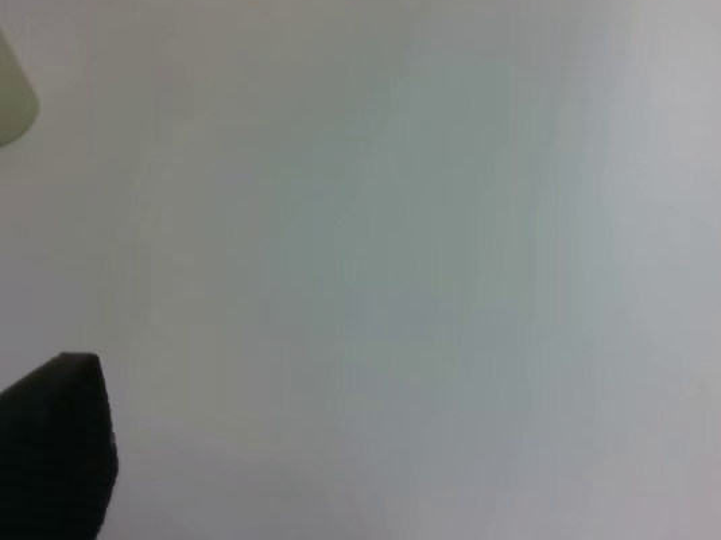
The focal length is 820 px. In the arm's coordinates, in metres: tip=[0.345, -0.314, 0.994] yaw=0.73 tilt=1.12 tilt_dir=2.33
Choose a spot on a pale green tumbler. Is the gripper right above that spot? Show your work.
Pale green tumbler: at (11, 96)
Where the gripper would land: below the image
Gap right in the image: about -0.244 m
Gap up in the image: about 0.312 m
Image right, in the arm's axes = (cos(yaw), sin(yaw)) = (cos(0.73), sin(0.73)) = (0.745, 0.667)
Image up, in the arm's axes = (-sin(yaw), cos(yaw)) = (-0.667, 0.745)
Move = gap right * image right + gap up * image up = -0.244 * (0.745, 0.667) + 0.312 * (-0.667, 0.745) = (-0.390, 0.070) m
New position = tip + move = (0.345, -0.314) + (-0.390, 0.070) = (-0.045, -0.244) m
Distance to move = sqrt((-0.390)^2 + 0.070^2) = 0.396 m
Lined up (within 0.02 m)? 0.396 >= 0.02, so no
